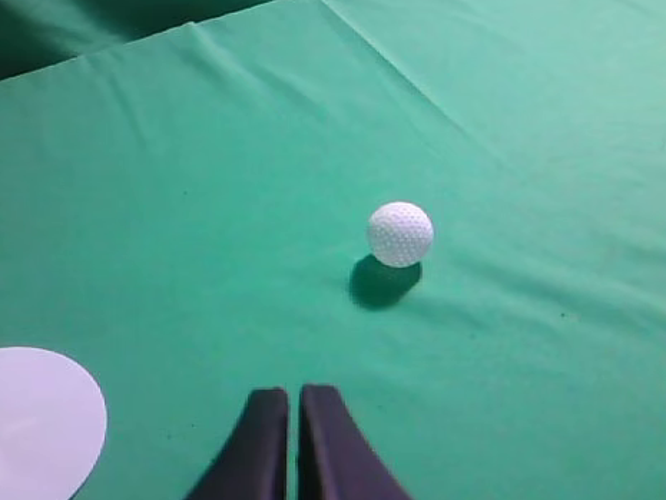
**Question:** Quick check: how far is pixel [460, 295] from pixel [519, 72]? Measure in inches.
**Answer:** 7.8

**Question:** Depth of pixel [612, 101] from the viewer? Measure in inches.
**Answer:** 18.2

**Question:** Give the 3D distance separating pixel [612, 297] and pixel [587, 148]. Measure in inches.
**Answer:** 4.5

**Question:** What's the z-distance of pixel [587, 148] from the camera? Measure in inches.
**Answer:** 17.0

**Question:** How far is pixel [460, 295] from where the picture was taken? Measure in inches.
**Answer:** 14.1

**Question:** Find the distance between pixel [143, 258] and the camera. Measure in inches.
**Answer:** 15.1

